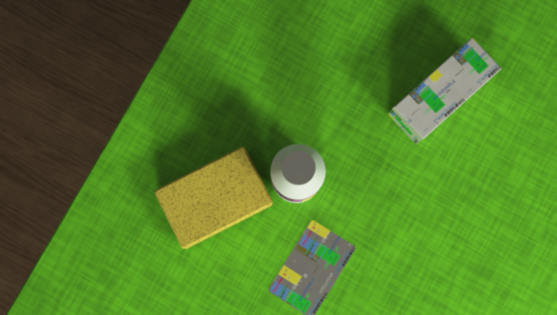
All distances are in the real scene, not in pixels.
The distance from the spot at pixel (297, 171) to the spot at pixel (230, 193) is 11.6 centimeters.
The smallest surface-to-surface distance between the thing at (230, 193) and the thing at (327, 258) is 4.2 centimeters.
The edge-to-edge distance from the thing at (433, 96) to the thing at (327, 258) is 12.3 centimeters.
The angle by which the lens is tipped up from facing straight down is 6 degrees.
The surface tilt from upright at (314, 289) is 90 degrees.
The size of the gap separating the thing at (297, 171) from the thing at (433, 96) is 9.1 centimeters.
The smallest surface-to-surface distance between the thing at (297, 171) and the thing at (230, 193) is 0.8 centimeters.
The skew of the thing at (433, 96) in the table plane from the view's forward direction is 51 degrees.
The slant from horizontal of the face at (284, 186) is 63 degrees.
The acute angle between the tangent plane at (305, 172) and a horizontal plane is 0 degrees.
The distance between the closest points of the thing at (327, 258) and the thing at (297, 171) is 2.1 centimeters.
